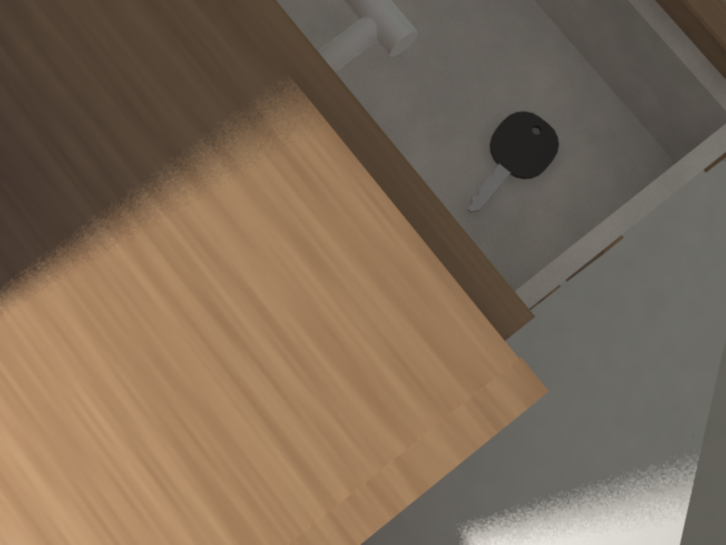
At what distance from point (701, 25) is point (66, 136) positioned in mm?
233

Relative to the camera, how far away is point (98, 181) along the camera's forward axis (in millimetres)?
229

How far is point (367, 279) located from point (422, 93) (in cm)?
21.5

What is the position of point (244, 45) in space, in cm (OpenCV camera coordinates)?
(-2.9, -5.5, 23.5)

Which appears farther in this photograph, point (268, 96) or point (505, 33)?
point (505, 33)

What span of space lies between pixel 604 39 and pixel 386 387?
0.773ft

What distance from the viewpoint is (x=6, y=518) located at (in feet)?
0.710

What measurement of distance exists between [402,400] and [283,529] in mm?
39

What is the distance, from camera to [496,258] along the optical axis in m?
0.411

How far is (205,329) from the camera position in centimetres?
22.4

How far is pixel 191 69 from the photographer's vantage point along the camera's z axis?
23.4 centimetres

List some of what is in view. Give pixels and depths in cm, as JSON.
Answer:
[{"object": "key", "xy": [517, 153], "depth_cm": 41.5}]

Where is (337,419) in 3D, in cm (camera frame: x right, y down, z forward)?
(-0.6, 3.3, 22.0)

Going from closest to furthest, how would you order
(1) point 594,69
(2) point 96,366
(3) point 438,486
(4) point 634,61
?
1. (2) point 96,366
2. (4) point 634,61
3. (1) point 594,69
4. (3) point 438,486

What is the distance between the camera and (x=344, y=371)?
0.222m

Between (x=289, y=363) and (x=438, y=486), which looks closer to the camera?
(x=289, y=363)

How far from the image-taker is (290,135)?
231mm

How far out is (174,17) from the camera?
236 millimetres
